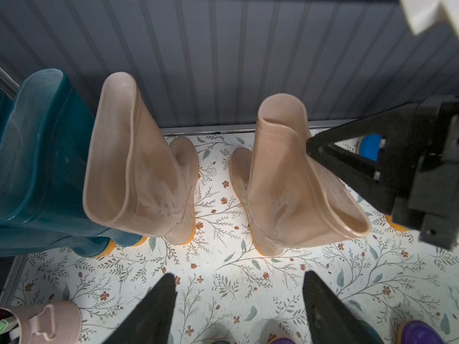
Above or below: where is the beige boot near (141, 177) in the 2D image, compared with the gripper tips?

In the 2D image, the beige boot near (141, 177) is above the gripper tips.

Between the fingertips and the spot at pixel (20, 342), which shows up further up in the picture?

In the picture, the fingertips appear further up.

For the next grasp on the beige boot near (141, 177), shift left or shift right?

It's left for the beige boot near (141, 177).

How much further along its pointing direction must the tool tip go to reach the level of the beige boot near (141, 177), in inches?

4.5 inches or so.

